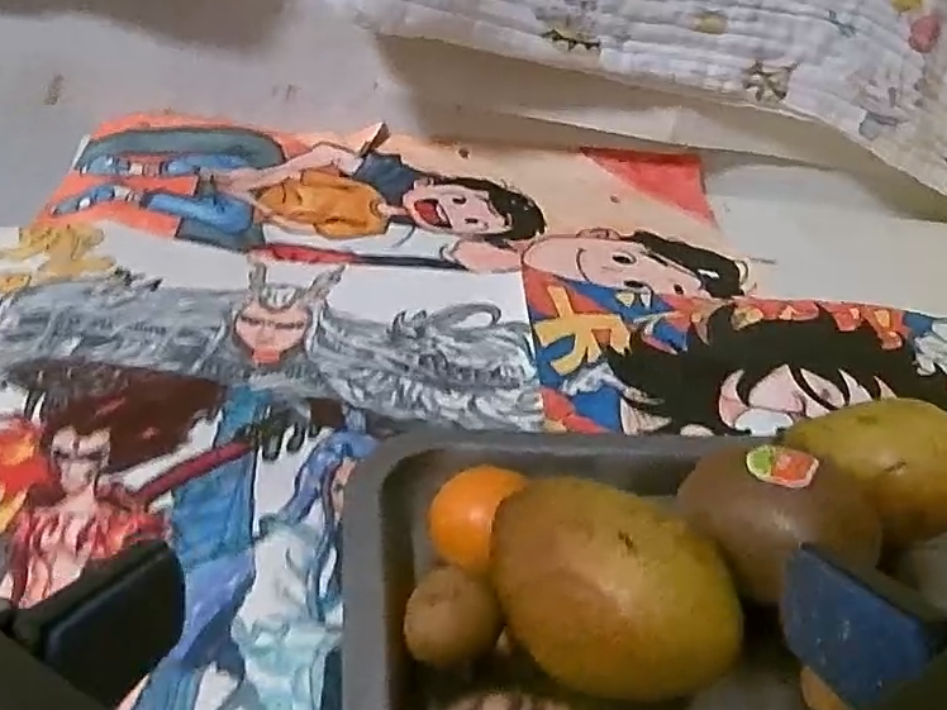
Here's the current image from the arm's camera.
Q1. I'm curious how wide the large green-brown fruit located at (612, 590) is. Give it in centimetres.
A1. 6.4 centimetres, roughly.

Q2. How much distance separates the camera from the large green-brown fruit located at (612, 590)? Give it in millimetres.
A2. It's about 219 millimetres away.

